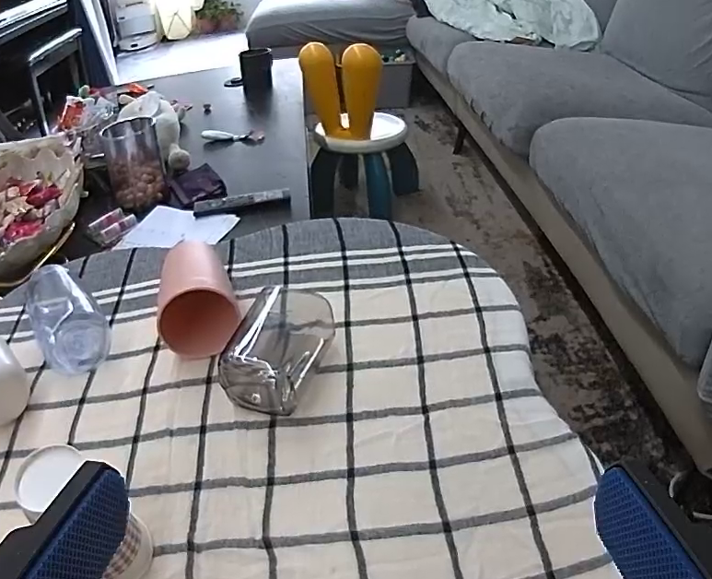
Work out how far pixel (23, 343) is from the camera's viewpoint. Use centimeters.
The camera is 52.2 cm from pixel (23, 343).

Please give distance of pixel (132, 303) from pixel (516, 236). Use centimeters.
roughly 121.2 cm

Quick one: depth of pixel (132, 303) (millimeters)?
568 mm or so.

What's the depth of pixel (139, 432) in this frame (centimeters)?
Depth: 43.3 cm.

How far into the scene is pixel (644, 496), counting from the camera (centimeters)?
Roughly 8.8 cm.

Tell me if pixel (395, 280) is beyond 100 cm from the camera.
no

